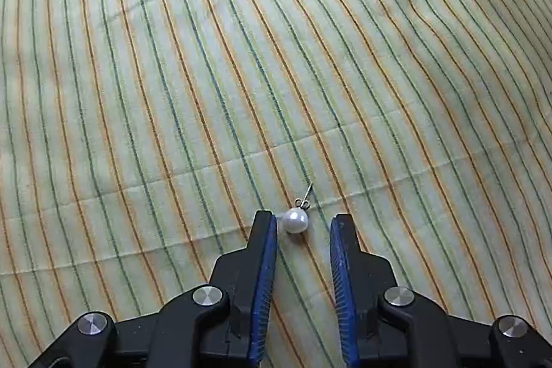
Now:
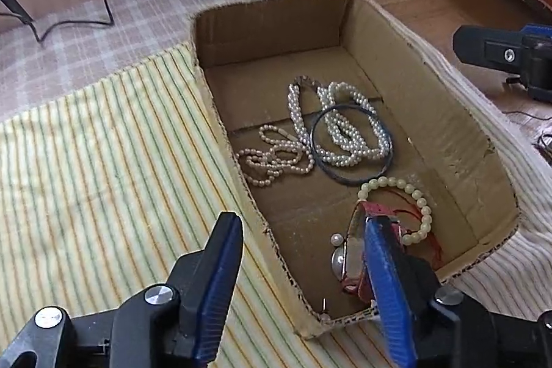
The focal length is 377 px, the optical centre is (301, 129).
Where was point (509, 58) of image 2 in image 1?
moved
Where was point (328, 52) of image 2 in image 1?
out of view
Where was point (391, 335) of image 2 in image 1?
on the gripper
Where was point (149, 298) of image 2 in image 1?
on the gripper
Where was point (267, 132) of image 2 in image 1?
out of view
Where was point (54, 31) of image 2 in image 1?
out of view
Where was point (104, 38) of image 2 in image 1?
out of view
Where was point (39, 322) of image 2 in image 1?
on the gripper
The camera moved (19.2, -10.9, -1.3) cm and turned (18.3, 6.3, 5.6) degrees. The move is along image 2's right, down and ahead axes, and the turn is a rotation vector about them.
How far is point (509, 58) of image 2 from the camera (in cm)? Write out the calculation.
In image 1: it moved, so can't triangulate
Estimated depth ≈ 14.3 cm
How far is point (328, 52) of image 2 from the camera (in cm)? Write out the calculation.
In image 1: out of view, so can't triangulate
Estimated depth ≈ 37.6 cm
